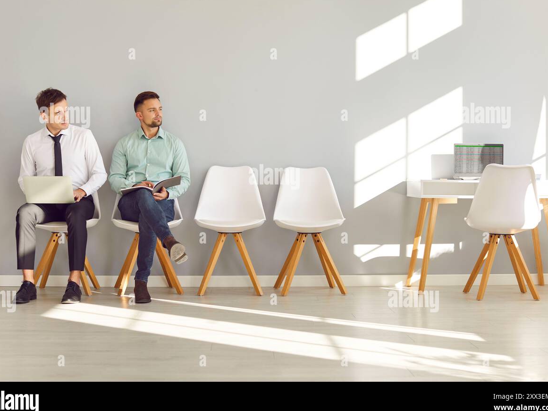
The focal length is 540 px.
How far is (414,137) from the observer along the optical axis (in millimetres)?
4134

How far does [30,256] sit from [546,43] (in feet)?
13.2

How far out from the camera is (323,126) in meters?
4.09

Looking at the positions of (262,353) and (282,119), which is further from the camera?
(282,119)

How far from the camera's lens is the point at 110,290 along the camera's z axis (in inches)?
151

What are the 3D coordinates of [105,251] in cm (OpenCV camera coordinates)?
(-123, 34, 400)

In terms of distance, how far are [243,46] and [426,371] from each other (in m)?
2.75

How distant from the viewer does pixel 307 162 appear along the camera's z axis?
4.10 meters

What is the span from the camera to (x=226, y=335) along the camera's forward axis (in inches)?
105

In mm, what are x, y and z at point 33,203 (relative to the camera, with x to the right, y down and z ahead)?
(-1543, -15, 3493)

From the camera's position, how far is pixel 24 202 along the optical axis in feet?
13.0

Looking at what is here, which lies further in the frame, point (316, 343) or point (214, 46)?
point (214, 46)

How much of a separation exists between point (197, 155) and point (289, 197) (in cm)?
76

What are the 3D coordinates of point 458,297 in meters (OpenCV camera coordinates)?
(1.25, 0.62, 3.69)

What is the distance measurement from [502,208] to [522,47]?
1.46 meters

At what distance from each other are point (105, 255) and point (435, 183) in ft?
7.91

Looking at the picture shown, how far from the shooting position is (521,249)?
4.19 meters

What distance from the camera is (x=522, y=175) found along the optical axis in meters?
3.47

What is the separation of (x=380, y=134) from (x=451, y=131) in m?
0.55

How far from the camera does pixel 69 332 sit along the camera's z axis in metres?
2.68
